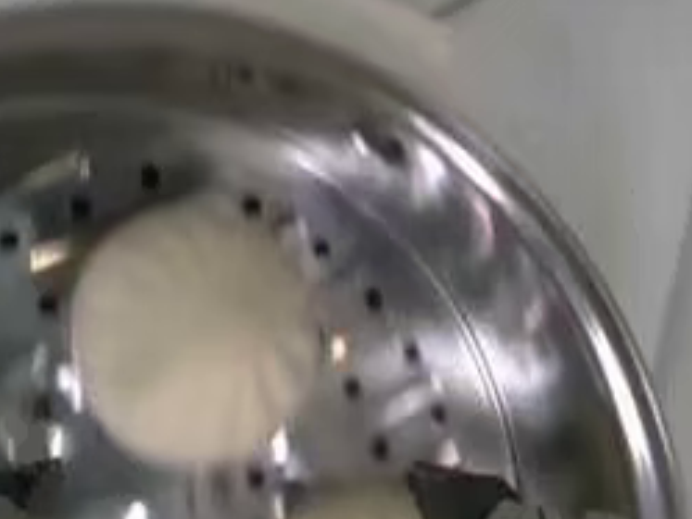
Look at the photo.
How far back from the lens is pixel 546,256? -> 26.5 centimetres
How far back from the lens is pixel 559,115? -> 53.3 centimetres
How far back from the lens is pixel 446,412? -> 31.1 centimetres
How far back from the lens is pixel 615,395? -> 26.6 centimetres
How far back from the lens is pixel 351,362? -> 30.3 centimetres
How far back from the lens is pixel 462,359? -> 30.8 centimetres
